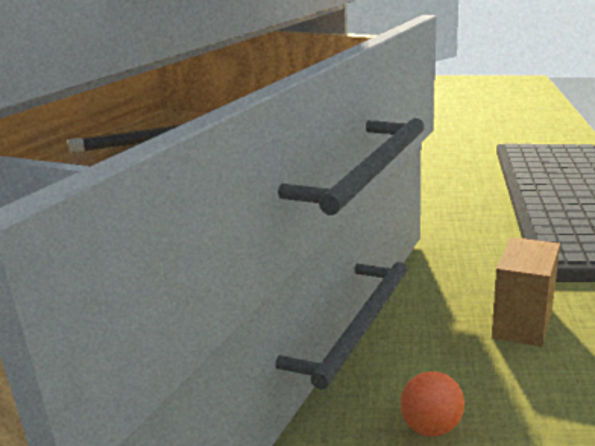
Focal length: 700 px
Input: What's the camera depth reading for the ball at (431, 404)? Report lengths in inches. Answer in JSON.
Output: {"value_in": 15.5}
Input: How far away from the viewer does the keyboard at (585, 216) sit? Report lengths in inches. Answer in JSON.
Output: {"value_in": 26.3}
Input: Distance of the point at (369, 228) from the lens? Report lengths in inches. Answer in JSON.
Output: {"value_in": 20.6}
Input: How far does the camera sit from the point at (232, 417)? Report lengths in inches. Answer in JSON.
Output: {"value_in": 14.3}
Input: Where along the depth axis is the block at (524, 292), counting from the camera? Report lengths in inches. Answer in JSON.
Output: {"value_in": 18.9}
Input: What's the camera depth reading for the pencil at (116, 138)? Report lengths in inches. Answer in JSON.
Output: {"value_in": 23.7}
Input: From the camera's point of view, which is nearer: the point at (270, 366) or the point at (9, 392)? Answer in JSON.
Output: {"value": "point at (9, 392)"}
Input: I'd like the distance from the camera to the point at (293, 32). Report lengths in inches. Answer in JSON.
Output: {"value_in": 24.8}
